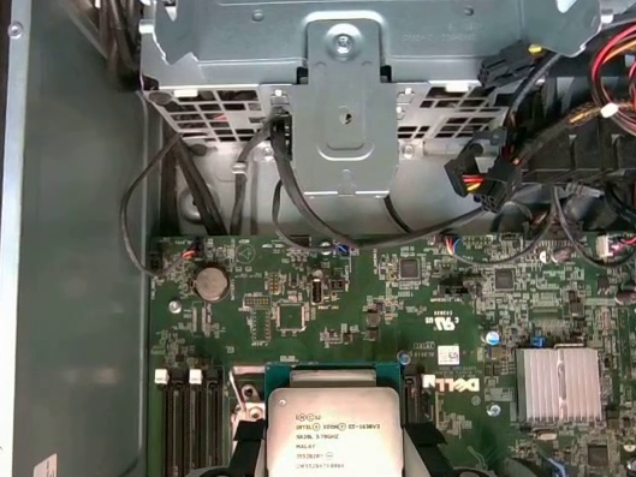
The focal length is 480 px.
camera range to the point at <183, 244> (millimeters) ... 297
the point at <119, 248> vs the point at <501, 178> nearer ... point at <501, 178>
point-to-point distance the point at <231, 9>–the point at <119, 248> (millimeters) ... 137
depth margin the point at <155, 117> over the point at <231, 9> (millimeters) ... 81
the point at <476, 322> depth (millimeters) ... 294
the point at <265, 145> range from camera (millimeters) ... 310
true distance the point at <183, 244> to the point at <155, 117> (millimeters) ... 87
